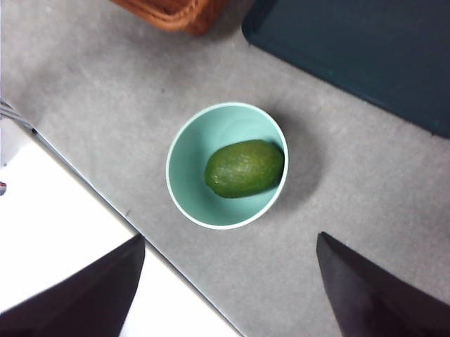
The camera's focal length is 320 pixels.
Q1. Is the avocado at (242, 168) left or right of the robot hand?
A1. Easy: right.

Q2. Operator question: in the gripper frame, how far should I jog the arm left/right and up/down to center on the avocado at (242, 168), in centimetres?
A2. To center the avocado at (242, 168) on the tool axis, the gripper moves 1.1 centimetres to the right and 3.4 centimetres down.

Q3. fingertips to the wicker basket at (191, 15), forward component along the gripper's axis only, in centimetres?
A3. That'd be 26.5 centimetres.

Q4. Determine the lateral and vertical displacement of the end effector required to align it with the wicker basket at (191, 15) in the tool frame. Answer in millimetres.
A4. Shift 41 millimetres to the left and 100 millimetres up.

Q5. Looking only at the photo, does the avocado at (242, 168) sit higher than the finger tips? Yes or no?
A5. Yes.

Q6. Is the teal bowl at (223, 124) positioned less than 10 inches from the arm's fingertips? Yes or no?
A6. yes

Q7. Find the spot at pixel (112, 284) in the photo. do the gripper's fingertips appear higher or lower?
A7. In the photo, the gripper's fingertips appear higher than the spot at pixel (112, 284).

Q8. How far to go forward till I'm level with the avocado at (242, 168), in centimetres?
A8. 16.6 centimetres ahead.

